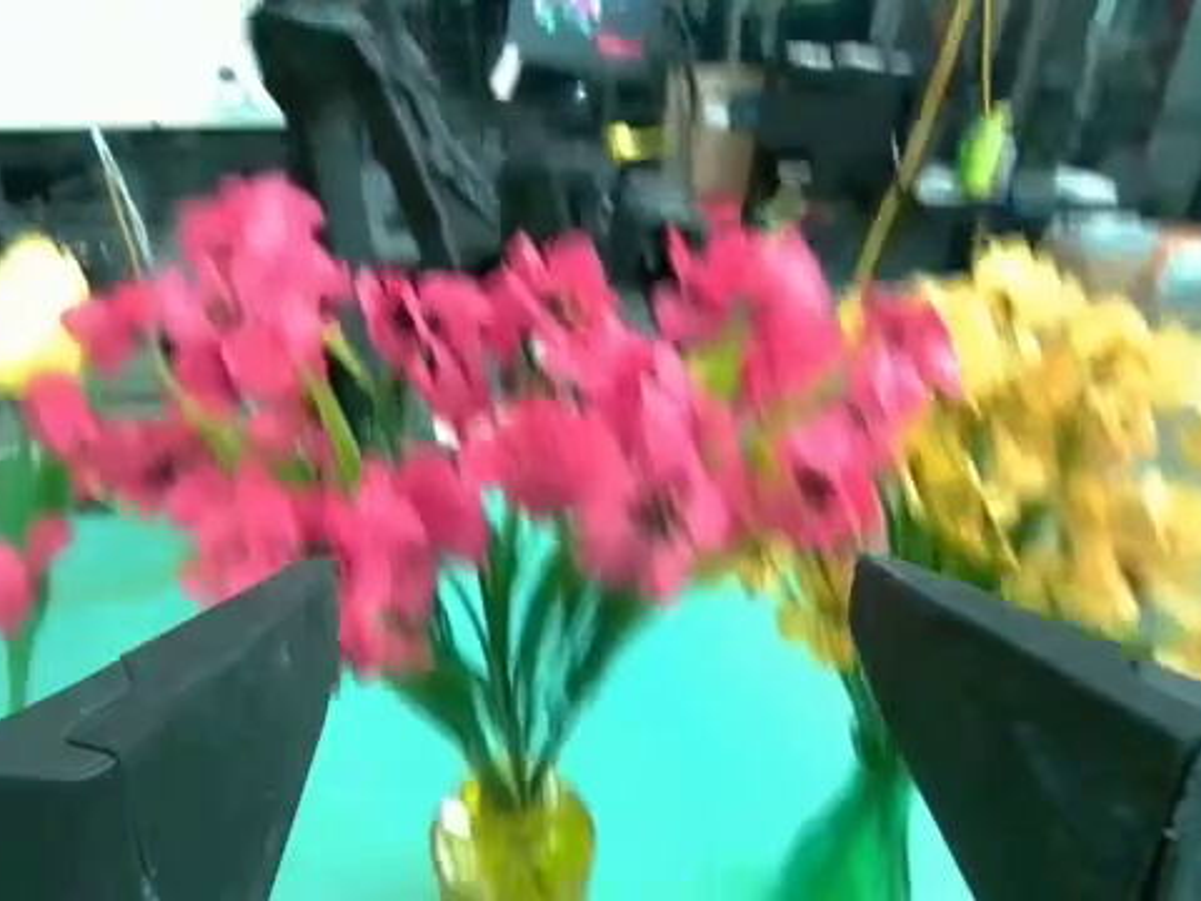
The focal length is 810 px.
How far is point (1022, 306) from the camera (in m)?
0.294
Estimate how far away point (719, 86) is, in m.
2.215
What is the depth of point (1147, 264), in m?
3.618
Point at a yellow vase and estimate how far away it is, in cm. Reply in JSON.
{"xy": [511, 854], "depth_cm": 33.2}
